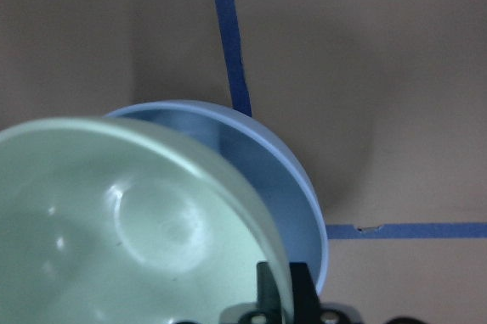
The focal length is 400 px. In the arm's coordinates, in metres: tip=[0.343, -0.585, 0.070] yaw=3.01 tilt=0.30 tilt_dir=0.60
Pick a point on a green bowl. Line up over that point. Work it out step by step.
Green bowl: pixel (121, 231)
Going straight down, the gripper lands at: (302, 203)
Offset right in the image ~ -0.086 m
Offset up in the image ~ 0.002 m
Image right, in the arm's axes = (cos(yaw), sin(yaw)) = (cos(3.01), sin(3.01)) = (-0.991, 0.131)
Image up, in the arm's axes = (-sin(yaw), cos(yaw)) = (-0.131, -0.991)
Move = offset right * image right + offset up * image up = -0.086 * (-0.991, 0.131) + 0.002 * (-0.131, -0.991) = (0.085, -0.013) m
Target = tip + move = (0.343, -0.585) + (0.085, -0.013) = (0.428, -0.598) m
Length of the move = sqrt(0.085**2 + (-0.013)**2) = 0.086 m
Lined up before the move (within 0.02 m)? 0.086 >= 0.02, so no
